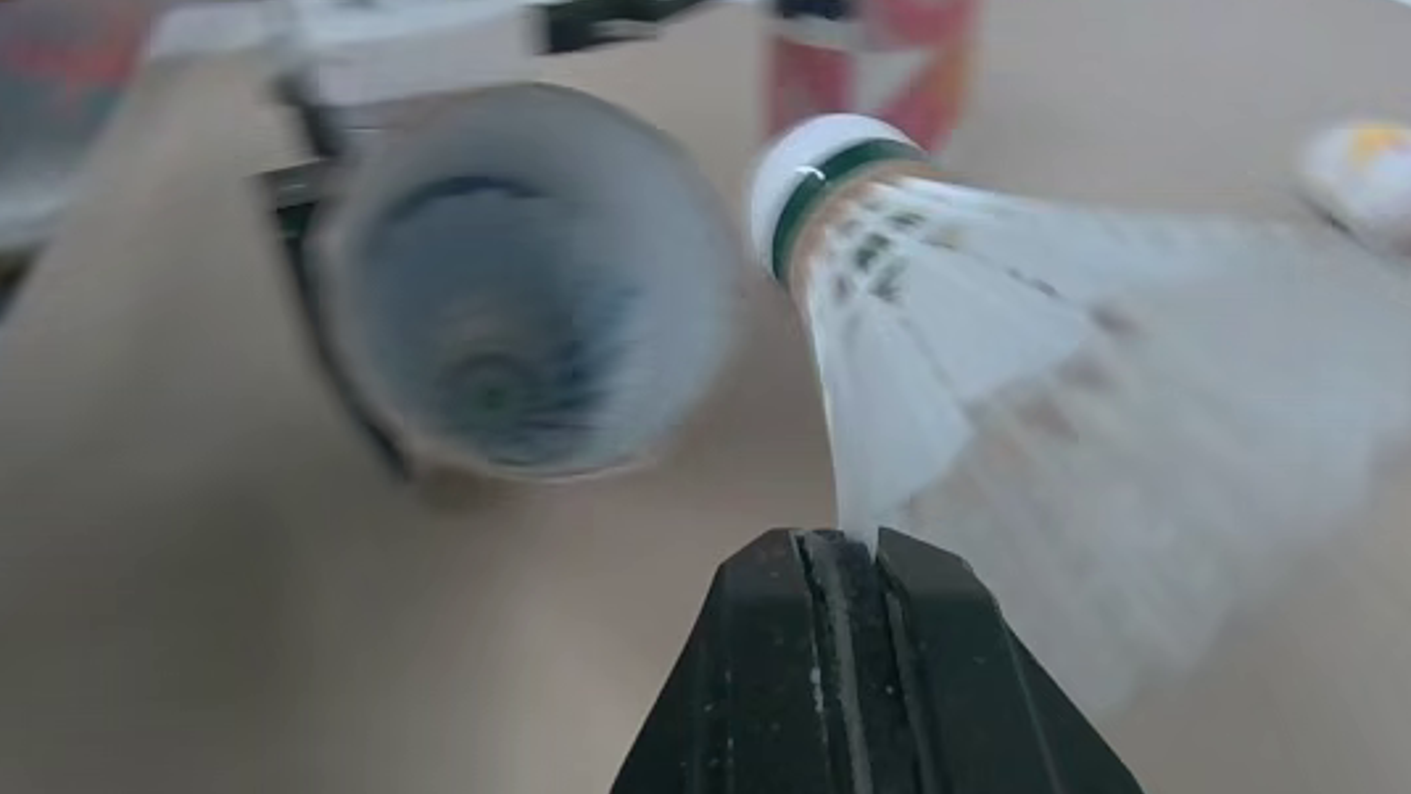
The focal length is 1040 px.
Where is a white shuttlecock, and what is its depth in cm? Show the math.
Pixel: (534, 191)
Edges: (317, 282), (734, 282)
Span in pixels = 734 - 317 = 417 px
Actual span ≈ 7.7 cm
Depth = focal length · actual span / span in pixels = 1040 · 7.7 / 417 = 19.2 cm
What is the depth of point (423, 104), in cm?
23.2
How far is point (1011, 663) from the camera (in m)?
0.068
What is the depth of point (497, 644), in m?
0.252
